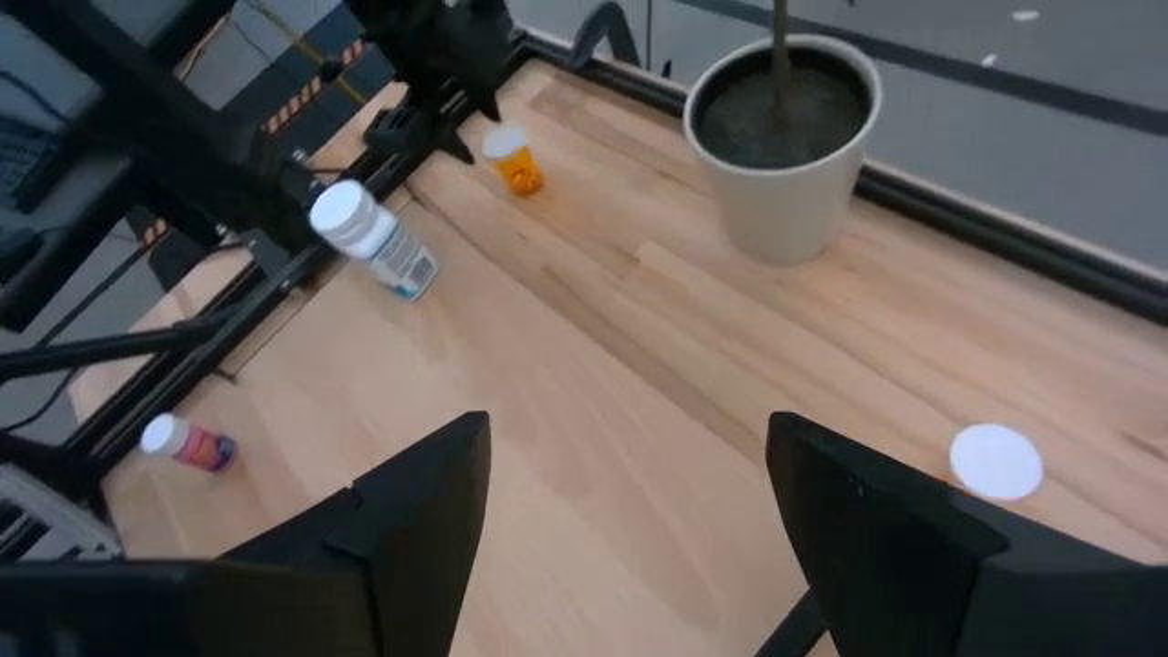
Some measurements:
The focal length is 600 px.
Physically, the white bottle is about 9.2 cm in length.
